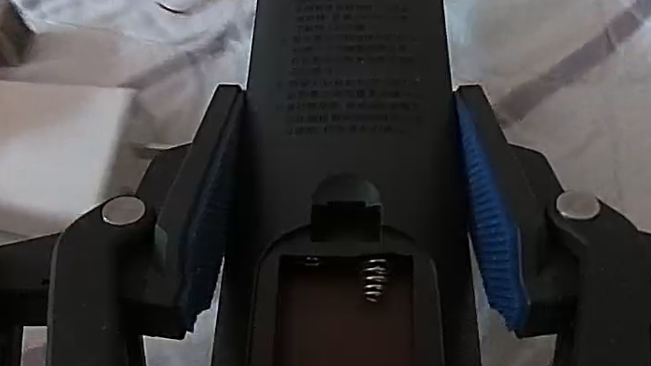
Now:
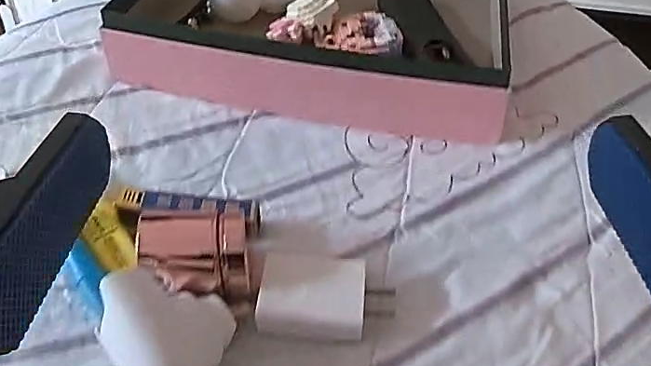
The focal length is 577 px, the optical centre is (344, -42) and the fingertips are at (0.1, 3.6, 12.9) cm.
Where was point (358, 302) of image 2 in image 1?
[95, 170]
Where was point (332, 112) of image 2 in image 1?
out of view
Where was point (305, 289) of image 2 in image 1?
[22, 144]
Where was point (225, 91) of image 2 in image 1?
out of view
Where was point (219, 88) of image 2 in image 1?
out of view
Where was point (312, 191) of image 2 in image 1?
out of view
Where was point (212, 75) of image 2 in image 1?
out of view
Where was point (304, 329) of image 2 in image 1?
[4, 219]
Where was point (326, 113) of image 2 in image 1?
out of view
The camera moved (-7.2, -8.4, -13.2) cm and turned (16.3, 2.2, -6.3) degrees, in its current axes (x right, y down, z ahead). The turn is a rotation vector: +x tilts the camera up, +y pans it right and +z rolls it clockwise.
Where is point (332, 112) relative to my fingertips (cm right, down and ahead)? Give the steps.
Match in image 1: out of view, so can't triangulate
Depth: about 36.1 cm
Right of the camera: about -0.8 cm
Down from the camera: about 9.9 cm
Offset = (right, down, depth) - fingertips = (-0.8, 9.9, 36.1) - (0.1, 3.6, 12.9) = (-0.9, 6.3, 23.2) cm
Would closing now pinch that exact spot? no
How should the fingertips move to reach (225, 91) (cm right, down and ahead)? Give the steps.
Match in image 1: out of view, so can't triangulate
Depth: about 37.3 cm
Right of the camera: about -8.0 cm
Down from the camera: about 8.9 cm
Offset = (right, down, depth) - fingertips = (-8.0, 8.9, 37.3) - (0.1, 3.6, 12.9) = (-8.1, 5.3, 24.4) cm
Would closing now pinch that exact spot? no
